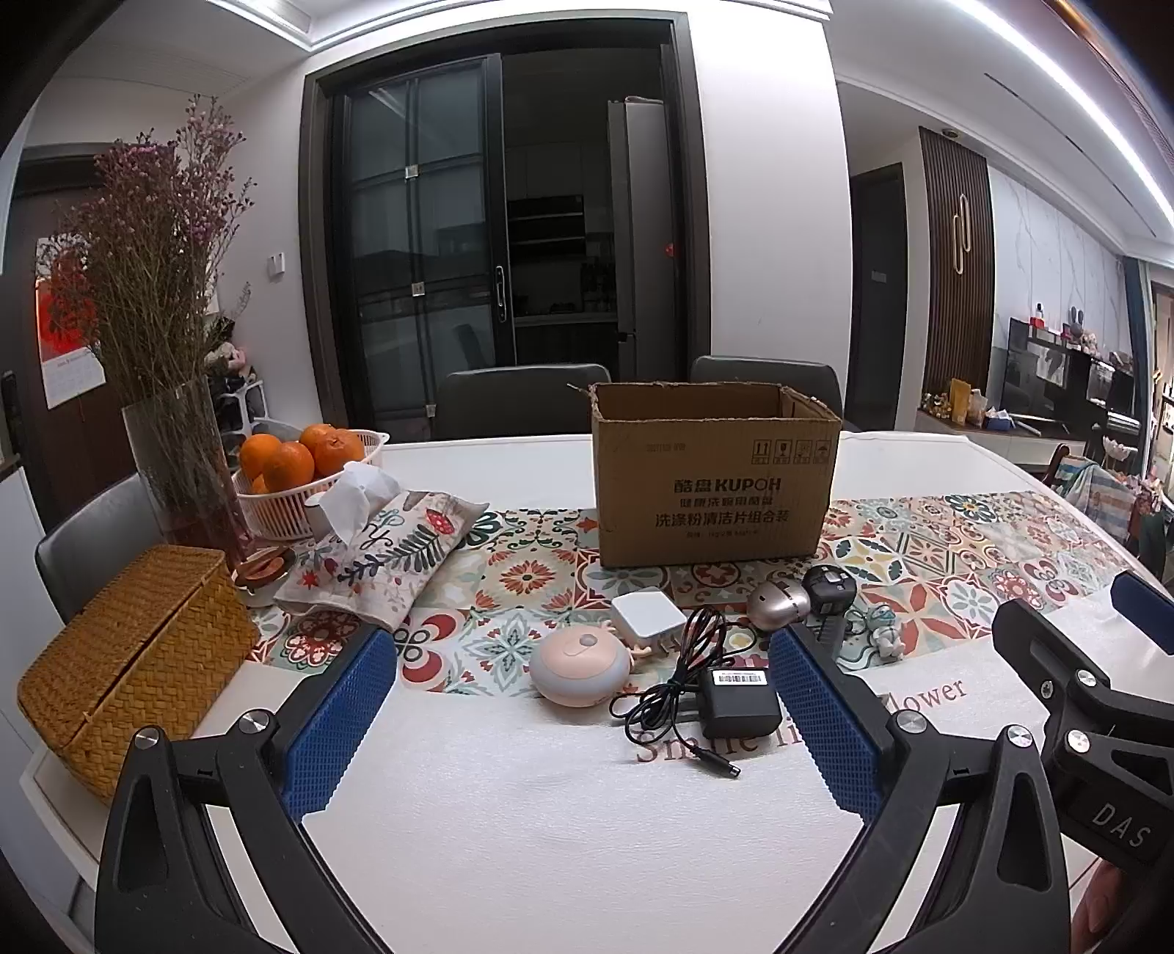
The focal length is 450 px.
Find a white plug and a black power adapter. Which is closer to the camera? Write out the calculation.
White plug: at (646, 616), depth ≈ 34.0 cm
Black power adapter: at (736, 704), depth ≈ 24.7 cm
Depths: 24.7 < 34.0
Closer: black power adapter
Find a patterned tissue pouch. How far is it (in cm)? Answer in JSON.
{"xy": [382, 561], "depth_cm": 36.3}
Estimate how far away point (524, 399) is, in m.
0.871
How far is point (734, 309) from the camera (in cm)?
143.5
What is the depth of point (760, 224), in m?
1.287
